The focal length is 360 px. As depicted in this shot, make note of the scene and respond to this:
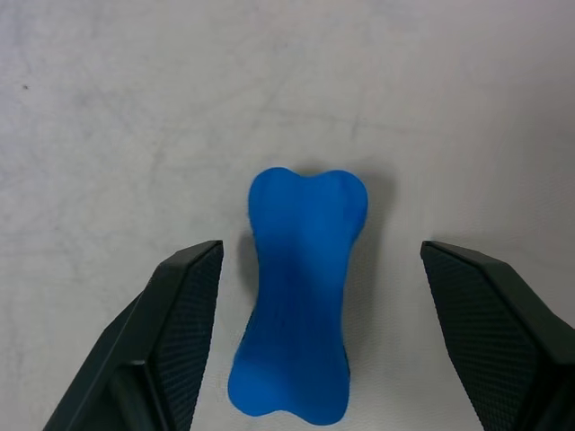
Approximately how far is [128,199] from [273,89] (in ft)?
0.209

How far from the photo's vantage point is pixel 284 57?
0.127 m

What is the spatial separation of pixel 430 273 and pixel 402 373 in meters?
0.031

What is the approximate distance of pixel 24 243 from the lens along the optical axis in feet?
0.396

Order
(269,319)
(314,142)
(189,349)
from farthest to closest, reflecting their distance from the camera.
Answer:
(314,142) → (269,319) → (189,349)

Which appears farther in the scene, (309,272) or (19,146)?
(19,146)

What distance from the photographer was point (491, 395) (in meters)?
0.069

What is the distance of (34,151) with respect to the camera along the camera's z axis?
125 millimetres

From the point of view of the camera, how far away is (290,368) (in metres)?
0.088

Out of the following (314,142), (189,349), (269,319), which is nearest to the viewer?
(189,349)

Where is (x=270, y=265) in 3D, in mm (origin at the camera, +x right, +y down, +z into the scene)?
(-3, 14, 97)

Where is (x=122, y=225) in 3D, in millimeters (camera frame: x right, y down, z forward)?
(-55, 4, 121)

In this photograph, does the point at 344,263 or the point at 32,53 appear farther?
the point at 32,53

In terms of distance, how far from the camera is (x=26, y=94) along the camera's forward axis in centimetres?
12.8

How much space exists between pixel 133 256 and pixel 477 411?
0.106m

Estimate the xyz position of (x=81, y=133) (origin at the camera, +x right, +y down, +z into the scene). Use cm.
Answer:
(-7.2, -2.9, 12.6)

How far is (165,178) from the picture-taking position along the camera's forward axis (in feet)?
0.402

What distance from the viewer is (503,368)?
66 mm

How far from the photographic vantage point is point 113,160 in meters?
0.124

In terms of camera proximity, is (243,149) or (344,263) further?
(243,149)

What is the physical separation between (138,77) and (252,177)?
0.184 feet

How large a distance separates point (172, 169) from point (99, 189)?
27mm

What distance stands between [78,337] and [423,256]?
0.111m
